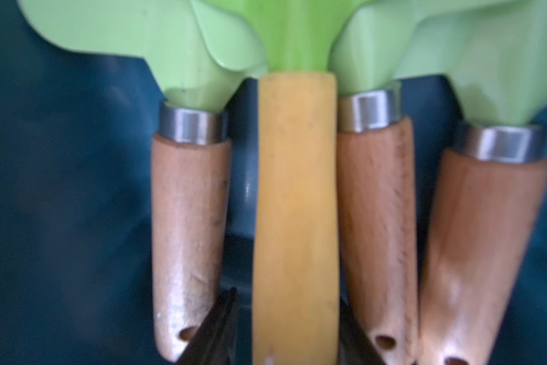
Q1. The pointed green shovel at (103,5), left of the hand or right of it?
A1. left

